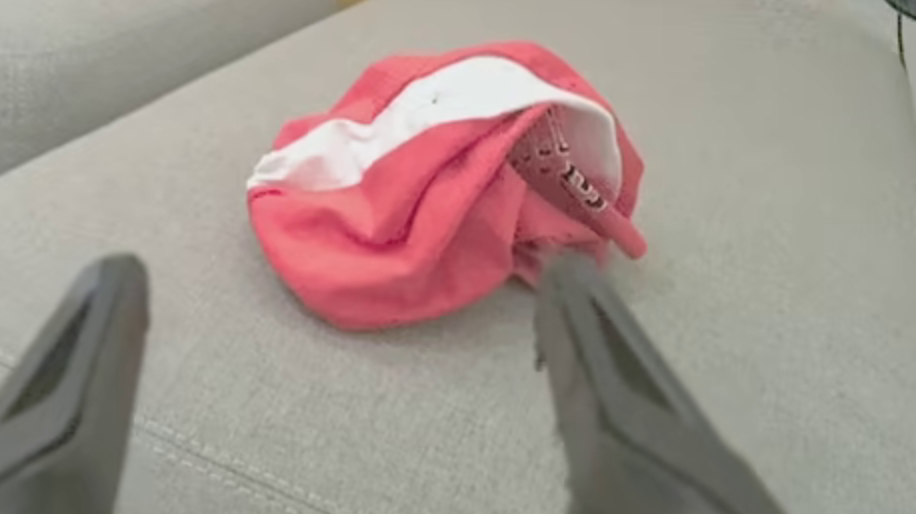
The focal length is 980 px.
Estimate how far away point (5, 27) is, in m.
0.765
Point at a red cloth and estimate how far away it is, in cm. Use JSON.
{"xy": [457, 179], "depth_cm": 41.4}
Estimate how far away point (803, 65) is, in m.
0.936
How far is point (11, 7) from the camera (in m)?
0.784
